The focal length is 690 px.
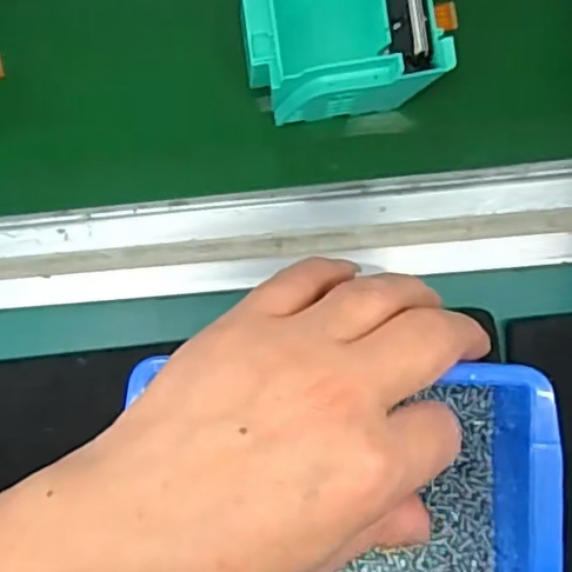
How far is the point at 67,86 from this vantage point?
1.168 ft

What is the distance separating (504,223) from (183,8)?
0.655 ft

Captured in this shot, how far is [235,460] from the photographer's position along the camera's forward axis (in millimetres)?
204

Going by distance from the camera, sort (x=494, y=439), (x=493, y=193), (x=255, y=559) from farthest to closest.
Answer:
(x=493, y=193)
(x=494, y=439)
(x=255, y=559)

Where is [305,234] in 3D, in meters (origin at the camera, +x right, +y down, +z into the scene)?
(0.008, -0.023, 0.308)

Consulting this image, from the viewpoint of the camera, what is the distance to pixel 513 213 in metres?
0.307

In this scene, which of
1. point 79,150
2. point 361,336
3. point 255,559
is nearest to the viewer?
point 255,559

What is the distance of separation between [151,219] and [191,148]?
0.084m

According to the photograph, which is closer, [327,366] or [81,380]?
[327,366]

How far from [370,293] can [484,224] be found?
3.65 inches

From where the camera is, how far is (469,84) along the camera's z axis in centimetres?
33.0

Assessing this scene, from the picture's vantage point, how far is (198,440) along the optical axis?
208 millimetres

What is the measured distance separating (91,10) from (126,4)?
19 millimetres

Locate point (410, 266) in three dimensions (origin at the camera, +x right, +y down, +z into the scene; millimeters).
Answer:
(52, -8, 299)

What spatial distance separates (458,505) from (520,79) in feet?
0.625

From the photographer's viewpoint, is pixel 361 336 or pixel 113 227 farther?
pixel 113 227

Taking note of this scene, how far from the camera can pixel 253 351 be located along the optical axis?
0.722 feet

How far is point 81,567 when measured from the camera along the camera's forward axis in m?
0.198

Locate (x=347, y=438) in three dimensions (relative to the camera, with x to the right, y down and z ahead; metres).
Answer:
(0.018, 0.045, 0.206)

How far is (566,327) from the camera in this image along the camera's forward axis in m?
0.300

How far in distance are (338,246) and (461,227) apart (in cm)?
5.3

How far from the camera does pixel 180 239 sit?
0.312 metres

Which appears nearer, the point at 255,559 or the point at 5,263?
the point at 255,559
